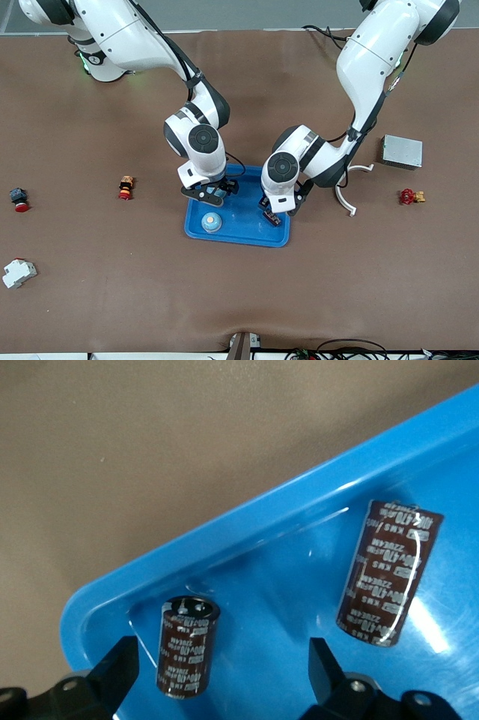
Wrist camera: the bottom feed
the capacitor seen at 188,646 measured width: 27 millimetres
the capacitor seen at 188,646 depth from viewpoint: 141 millimetres
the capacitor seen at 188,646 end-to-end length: 52 millimetres
